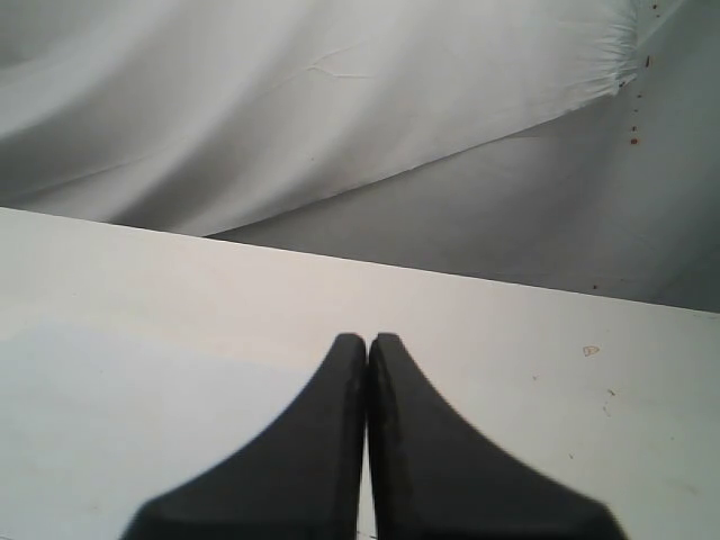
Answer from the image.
The distance from the camera to the spot at pixel column 317, row 302 comes out to 65 centimetres.
Taking depth into account, the spot at pixel column 570, row 306 and the spot at pixel column 174, row 72 are 80 centimetres apart.
Measured from the camera, the spot at pixel column 92, row 505 is 37 centimetres away.
The distance between the lens and the spot at pixel column 570, row 306 is 66 centimetres.
In this image, the depth of the spot at pixel column 147, row 137 is roughly 111 centimetres.
The camera is separated from the spot at pixel column 476, row 239 by 99 centimetres.
